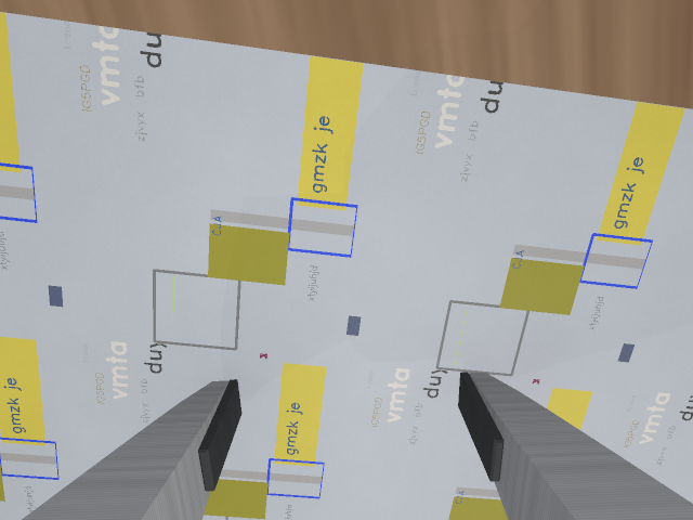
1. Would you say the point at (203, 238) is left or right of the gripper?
Left.
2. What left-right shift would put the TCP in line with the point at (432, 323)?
Right: 0.9 in.
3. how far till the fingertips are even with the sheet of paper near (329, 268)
0.2 in.
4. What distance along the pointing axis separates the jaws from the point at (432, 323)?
0.2 in.
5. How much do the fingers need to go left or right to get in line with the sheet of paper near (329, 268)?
Left: 0.2 in.
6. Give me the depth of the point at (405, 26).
3.6 in.
